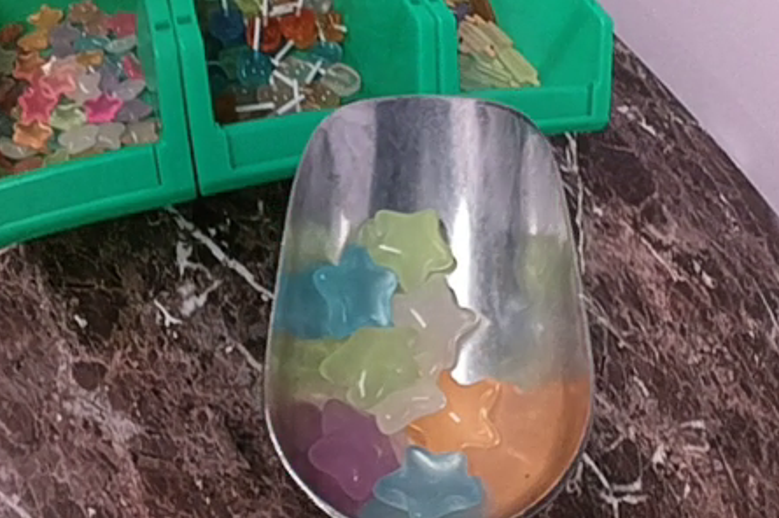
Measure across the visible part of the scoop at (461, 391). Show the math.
True size ≈ 5.5 cm
Opposite edges: (266, 391), (590, 391)
Size in pixels = 590 − 266 = 324 px
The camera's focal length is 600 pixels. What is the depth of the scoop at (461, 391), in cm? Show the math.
Depth = focal length × true size ÷ size in pixels = 600 × 5.5 ÷ 324 = 10.2 cm
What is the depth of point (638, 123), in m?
0.513
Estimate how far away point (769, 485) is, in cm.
36.1
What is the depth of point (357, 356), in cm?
10.3
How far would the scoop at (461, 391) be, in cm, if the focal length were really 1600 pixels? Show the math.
Depth = focal length × true size ÷ size in pixels = 1600 × 5.5 ÷ 324 = 27.2 cm
